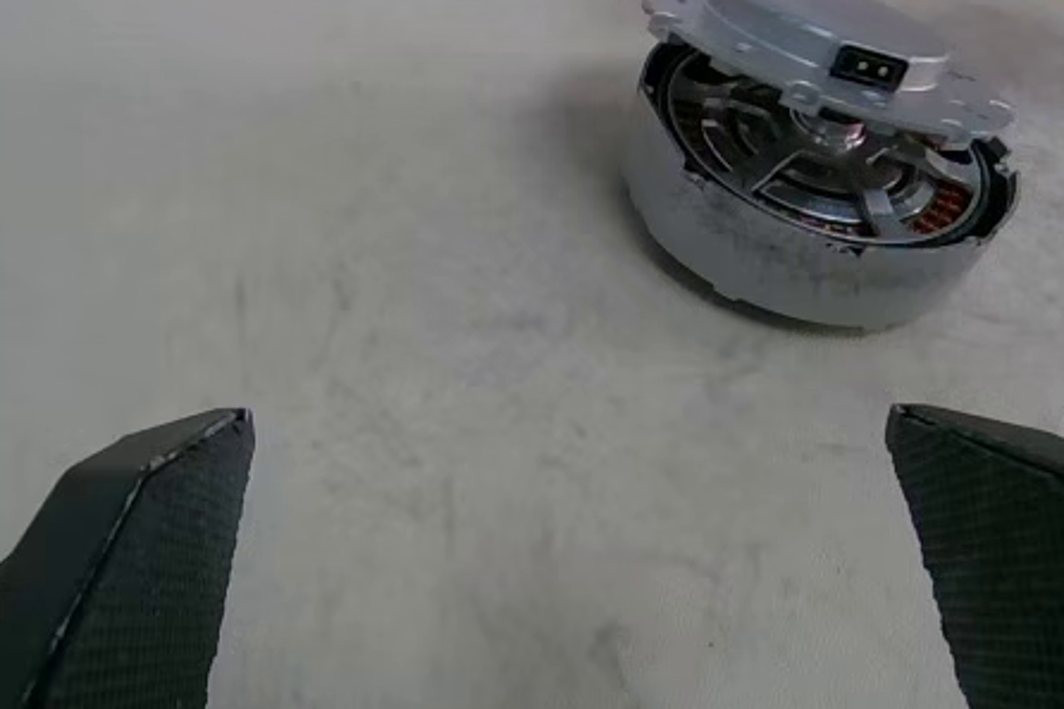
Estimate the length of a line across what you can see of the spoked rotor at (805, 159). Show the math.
Physical span: about 7.3 cm
Edges: (666, 108), (966, 219)
Span in the image = sqrt((966 - 666)^2 + (219 - 108)^2) = 320 px
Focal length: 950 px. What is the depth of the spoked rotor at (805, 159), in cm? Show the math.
Depth = focal length * physical span / span in the image = 950 * 7.3 / 320 = 21.7 cm
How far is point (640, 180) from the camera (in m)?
0.23
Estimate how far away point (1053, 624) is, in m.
0.07
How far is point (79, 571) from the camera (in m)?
0.07
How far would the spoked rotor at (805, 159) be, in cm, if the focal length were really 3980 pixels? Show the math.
Depth = focal length * physical span / span in the image = 3980 * 7.3 / 320 = 90.8 cm
